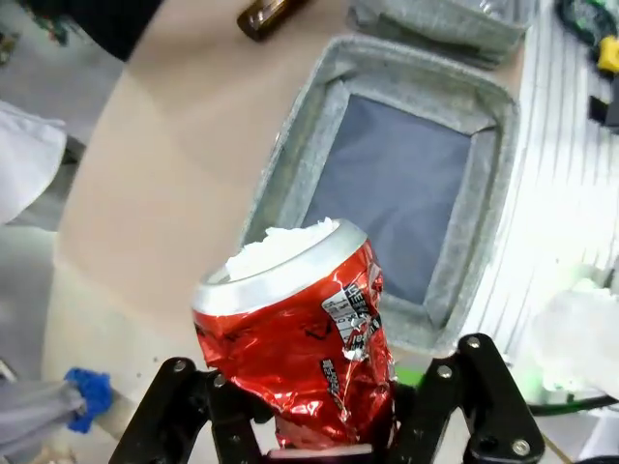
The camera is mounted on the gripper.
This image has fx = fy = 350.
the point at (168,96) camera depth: 0.46 meters
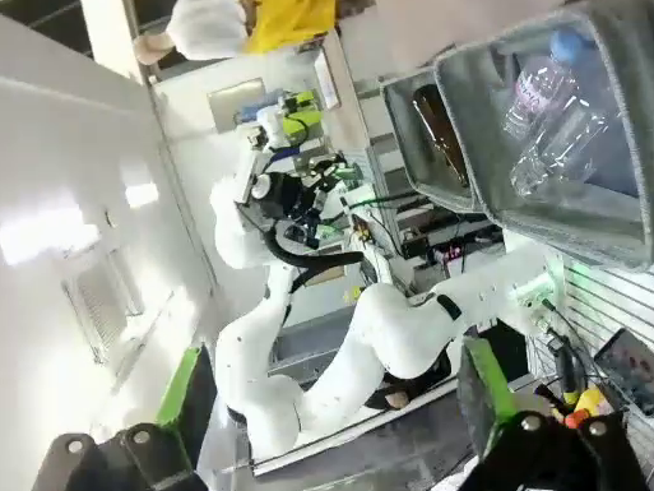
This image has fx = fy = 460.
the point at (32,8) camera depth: 4.13 meters
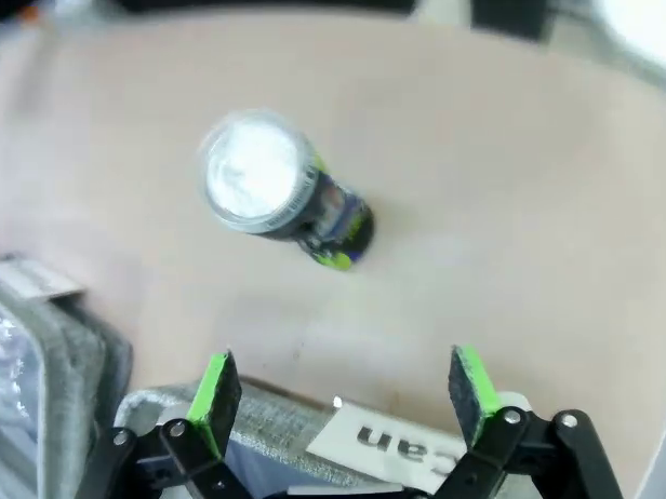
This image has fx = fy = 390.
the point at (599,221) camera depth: 0.24 meters
